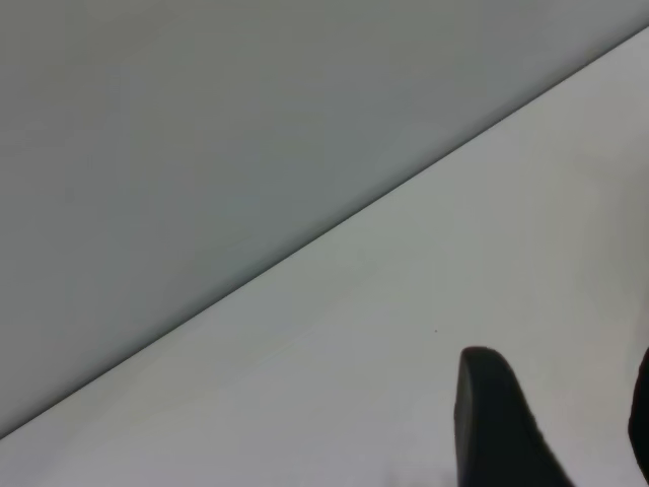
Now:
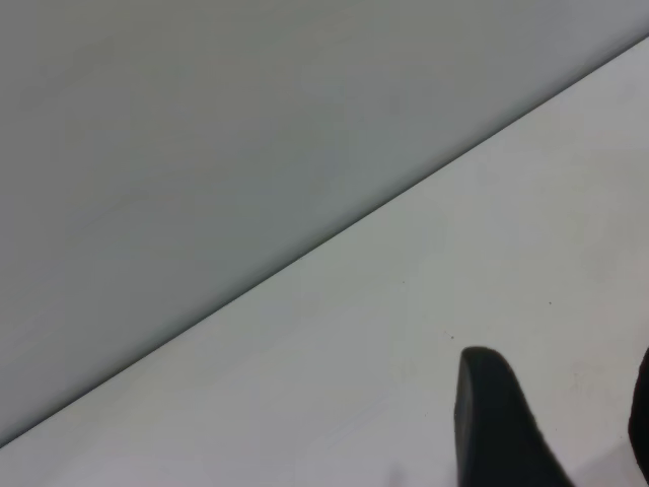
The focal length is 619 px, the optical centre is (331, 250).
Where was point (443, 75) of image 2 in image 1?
[433, 73]
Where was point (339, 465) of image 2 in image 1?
[331, 455]
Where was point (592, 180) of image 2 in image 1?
[579, 176]
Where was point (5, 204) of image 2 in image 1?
[3, 199]
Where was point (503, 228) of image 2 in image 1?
[492, 223]
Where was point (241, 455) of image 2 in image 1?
[236, 446]
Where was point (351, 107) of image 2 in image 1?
[342, 104]
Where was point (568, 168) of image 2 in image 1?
[555, 165]
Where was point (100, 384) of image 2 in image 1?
[97, 378]
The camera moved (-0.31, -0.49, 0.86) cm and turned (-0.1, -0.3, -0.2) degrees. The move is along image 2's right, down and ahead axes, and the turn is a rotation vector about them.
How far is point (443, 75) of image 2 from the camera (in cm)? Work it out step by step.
In image 1: (433, 73)
Lens distortion: small
Without the rotation = (433, 73) rotated by (0.1, 0.3, 0.2) degrees = (437, 72)
Disparity in x = 437 - 443 = -6 px, too small to triangulate
Depth ≈ 47.2 cm
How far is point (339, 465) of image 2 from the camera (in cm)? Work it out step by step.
In image 1: (331, 455)
Lens distortion: small
Without the rotation = (331, 455) rotated by (0.1, 0.3, 0.2) degrees = (334, 454)
Disparity in y = 454 - 465 = -11 px
Pixels from centre = 454 - 250 = 204 px
Depth = (focal length × move down - pixels from centre × move ahead) / disparity = (619 × (-0.49) - 204 × 0.86) / (-11) = (-303.31 - 175.44) / (-11) = -478.75 / (-11) = 43.5 cm
